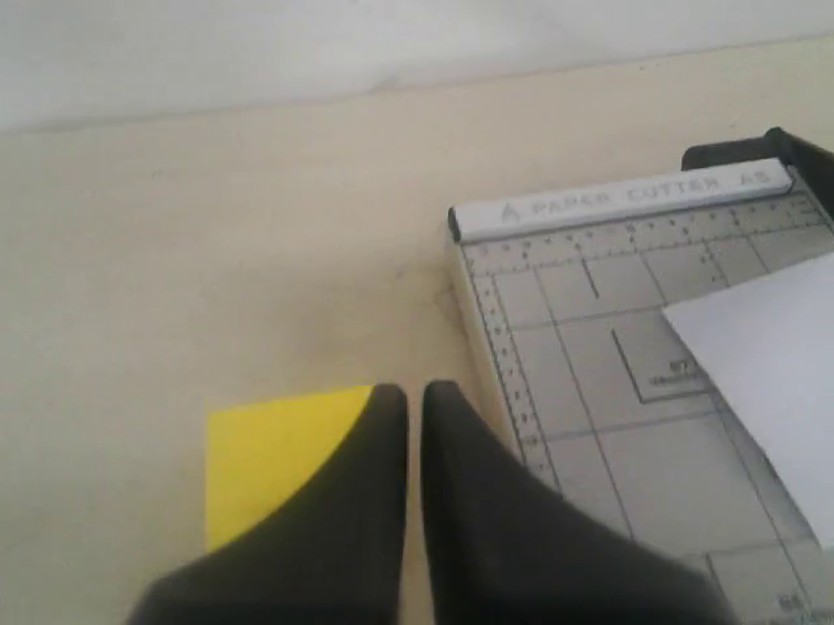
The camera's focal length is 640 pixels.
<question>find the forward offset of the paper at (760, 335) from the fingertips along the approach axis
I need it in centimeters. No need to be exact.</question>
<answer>Something like 15 cm.</answer>
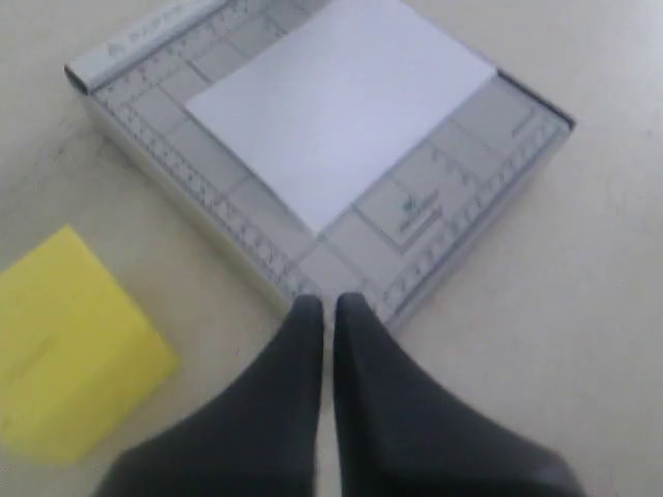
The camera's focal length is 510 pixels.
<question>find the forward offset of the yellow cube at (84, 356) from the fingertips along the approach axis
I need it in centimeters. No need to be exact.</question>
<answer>Something like 6 cm.</answer>
